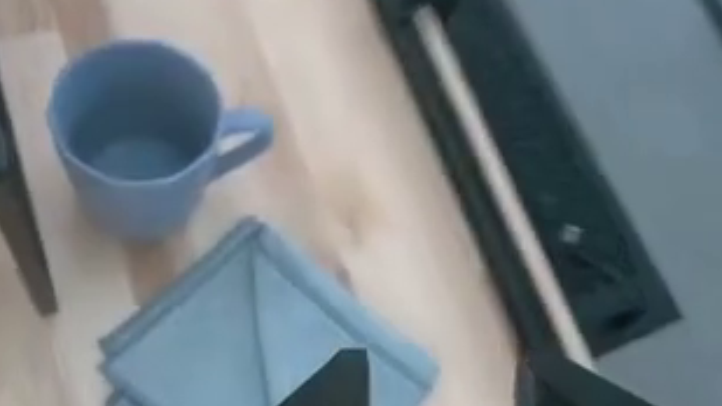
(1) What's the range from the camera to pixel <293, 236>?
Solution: about 497 millimetres
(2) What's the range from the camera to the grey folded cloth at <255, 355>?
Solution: about 446 millimetres
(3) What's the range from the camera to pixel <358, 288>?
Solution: about 493 millimetres
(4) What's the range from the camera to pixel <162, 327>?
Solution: about 442 millimetres
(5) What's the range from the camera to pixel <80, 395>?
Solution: about 424 millimetres
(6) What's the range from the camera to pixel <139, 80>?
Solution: about 432 millimetres
